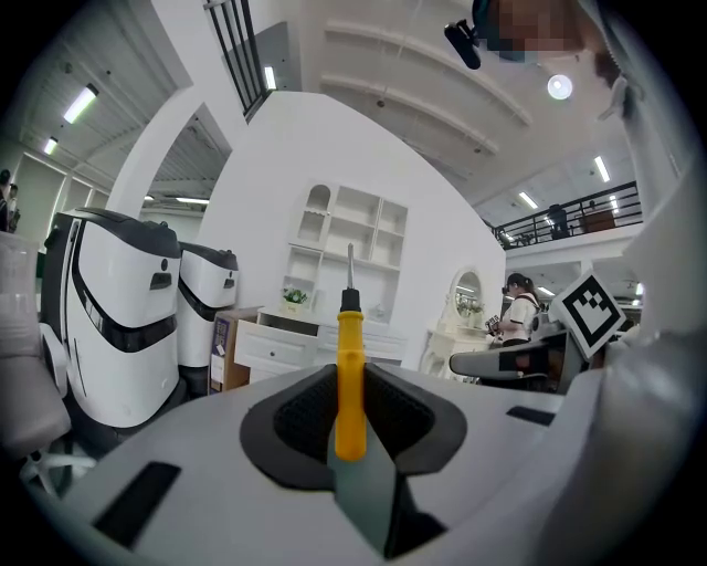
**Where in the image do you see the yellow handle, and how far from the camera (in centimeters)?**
(x=350, y=377), 10 cm

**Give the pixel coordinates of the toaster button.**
The camera can't see the toaster button from here.

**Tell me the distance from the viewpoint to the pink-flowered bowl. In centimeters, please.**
I don't see the pink-flowered bowl anywhere in the frame.

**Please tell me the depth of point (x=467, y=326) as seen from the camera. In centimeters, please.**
182 cm

